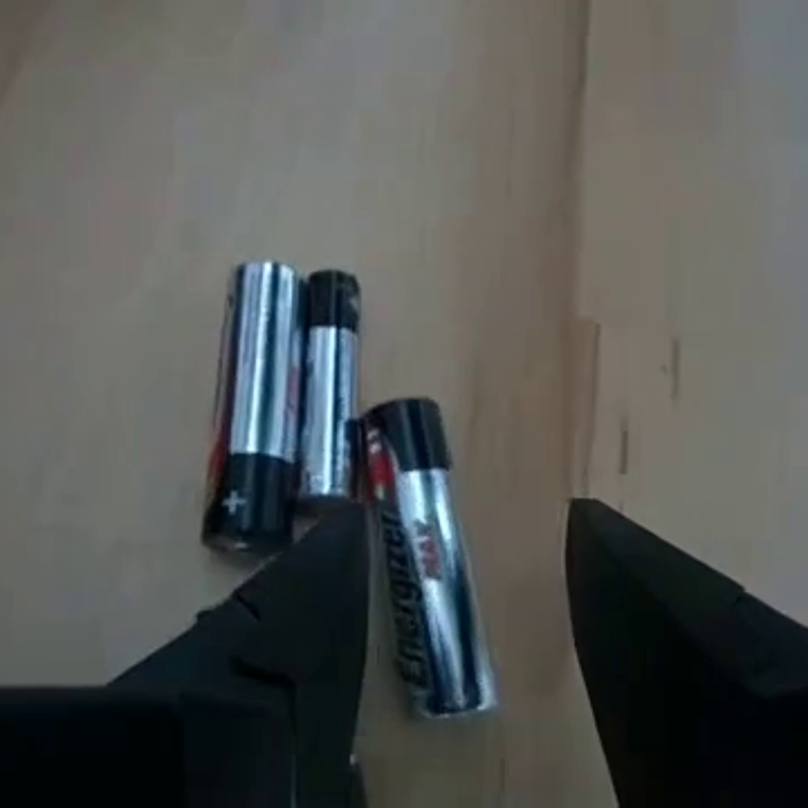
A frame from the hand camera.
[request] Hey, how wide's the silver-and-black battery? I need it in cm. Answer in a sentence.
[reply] I'd estimate 1.2cm.
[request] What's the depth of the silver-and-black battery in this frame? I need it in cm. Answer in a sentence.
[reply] I'd say 11.1cm.
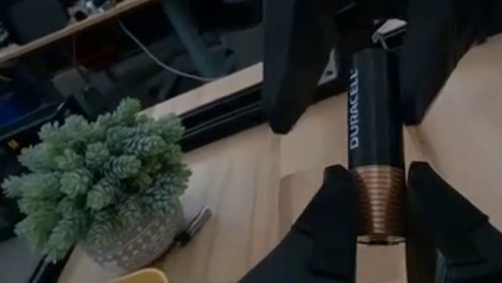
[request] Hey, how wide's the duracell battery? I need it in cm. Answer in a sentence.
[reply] I'd estimate 1.3cm.
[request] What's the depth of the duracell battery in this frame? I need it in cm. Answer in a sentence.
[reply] I'd say 10.5cm.
